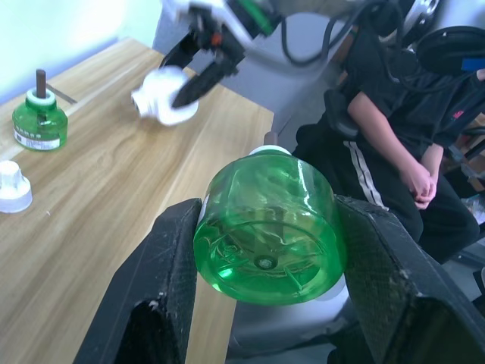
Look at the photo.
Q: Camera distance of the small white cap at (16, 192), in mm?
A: It's roughly 249 millimeters from the lens.
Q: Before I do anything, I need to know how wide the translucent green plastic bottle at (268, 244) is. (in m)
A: Just about 0.041 meters.
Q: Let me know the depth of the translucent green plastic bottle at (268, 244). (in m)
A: Looks like 0.083 meters.
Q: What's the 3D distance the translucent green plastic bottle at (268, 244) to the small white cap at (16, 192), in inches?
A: approx 10.1 inches
